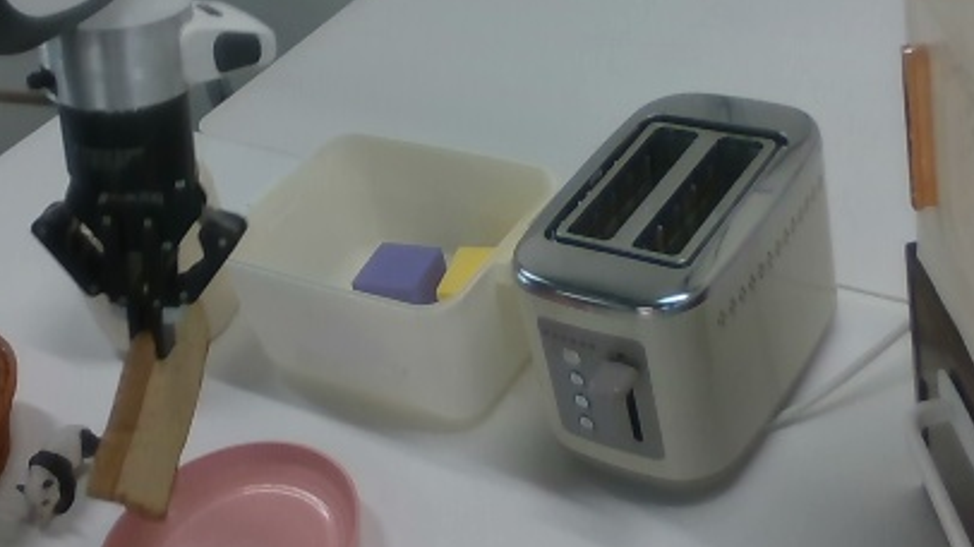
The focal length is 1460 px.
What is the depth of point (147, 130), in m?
0.825
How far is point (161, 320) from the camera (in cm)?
90.6
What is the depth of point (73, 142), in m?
0.832
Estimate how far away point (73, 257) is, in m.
0.891
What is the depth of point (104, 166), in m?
0.829
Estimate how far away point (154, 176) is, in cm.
83.8
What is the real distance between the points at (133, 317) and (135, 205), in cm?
8.0
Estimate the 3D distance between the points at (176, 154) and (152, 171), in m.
0.018
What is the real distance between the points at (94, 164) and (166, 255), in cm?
8.9
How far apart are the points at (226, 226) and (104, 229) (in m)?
0.073
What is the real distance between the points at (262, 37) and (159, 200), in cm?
11.5
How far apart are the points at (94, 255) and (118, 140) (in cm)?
11.9
